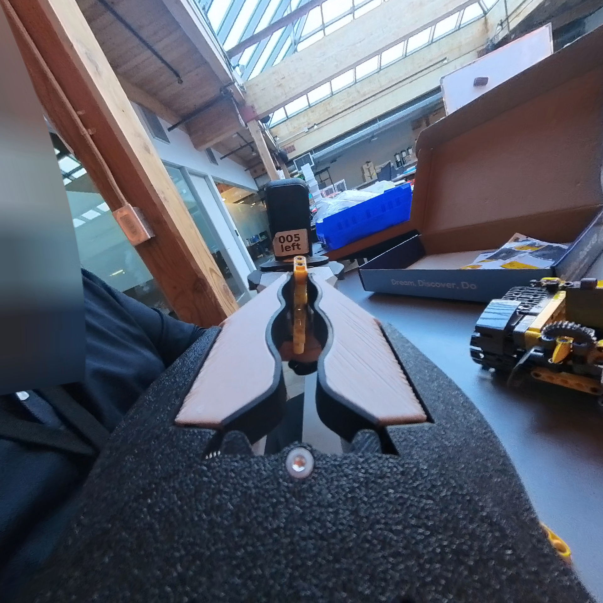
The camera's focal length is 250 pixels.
Q1. How far would I have to move to get from the point at column 284, row 76 to the open cardboard box at column 489, row 196 in a straight line in m? Number only.
A1. 5.42

Q2. In this picture, how far from the camera is the open cardboard box at column 489, row 196 in m? Number only.
A2. 0.52

Q3. farther from camera: the point at column 561, row 7 or the point at column 452, row 13?
A3. point at column 561, row 7

Q4. Which is closer to the camera if you compare the point at column 274, row 343 and the point at column 167, row 37?
A4. point at column 274, row 343

Q5. Tell me if the point at column 306, row 69 is beyond 2 m from the camera. Yes or no?
A5. yes

Q6. quick q: the point at column 545, row 288 under 0.13 m from the cam? Yes or no?
A6. no

Q7. distance from camera to the point at column 284, row 76 in m? Number only.
A7. 4.42

